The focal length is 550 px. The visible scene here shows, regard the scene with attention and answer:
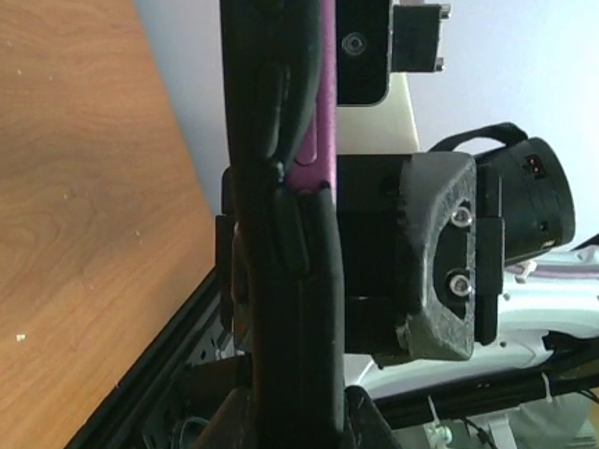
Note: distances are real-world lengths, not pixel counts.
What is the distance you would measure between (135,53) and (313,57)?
64.7 centimetres

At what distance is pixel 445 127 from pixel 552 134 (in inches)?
5.40

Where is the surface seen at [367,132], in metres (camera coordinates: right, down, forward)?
(0.025, -0.034, 0.203)

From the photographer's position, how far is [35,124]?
16.51 inches

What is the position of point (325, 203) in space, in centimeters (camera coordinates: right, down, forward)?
(0.3, -0.3, 7.0)

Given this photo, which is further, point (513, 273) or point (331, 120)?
point (513, 273)

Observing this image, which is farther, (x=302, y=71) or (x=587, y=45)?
(x=587, y=45)

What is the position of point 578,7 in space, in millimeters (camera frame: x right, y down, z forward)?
(347, -269, 675)

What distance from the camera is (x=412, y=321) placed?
0.399 feet

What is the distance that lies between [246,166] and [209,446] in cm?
3.6

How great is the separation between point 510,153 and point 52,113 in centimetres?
36.3

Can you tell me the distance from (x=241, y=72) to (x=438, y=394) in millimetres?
808

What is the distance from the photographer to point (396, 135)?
0.206 m

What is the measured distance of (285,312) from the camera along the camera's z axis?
7.1cm

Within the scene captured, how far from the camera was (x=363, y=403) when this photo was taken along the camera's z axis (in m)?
0.083

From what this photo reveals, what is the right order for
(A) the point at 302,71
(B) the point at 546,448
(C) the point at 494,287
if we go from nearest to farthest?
1. (A) the point at 302,71
2. (C) the point at 494,287
3. (B) the point at 546,448

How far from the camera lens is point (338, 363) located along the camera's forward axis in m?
0.073

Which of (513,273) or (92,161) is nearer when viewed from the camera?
(513,273)

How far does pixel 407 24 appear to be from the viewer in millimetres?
188

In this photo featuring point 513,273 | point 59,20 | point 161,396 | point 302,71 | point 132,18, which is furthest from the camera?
point 132,18

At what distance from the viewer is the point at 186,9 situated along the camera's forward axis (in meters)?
0.730

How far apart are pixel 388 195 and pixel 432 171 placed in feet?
0.092

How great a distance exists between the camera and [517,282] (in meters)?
0.366
